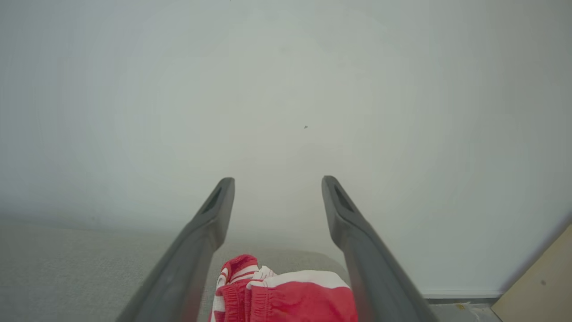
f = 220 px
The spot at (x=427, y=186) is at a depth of 54.2cm.
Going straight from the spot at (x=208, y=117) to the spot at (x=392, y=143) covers 39.7cm.
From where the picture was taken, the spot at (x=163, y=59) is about 38.6cm away.
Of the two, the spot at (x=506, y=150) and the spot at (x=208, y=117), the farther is the spot at (x=506, y=150).
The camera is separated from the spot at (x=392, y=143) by 48.9cm.
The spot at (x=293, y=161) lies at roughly 48.4cm from the camera.
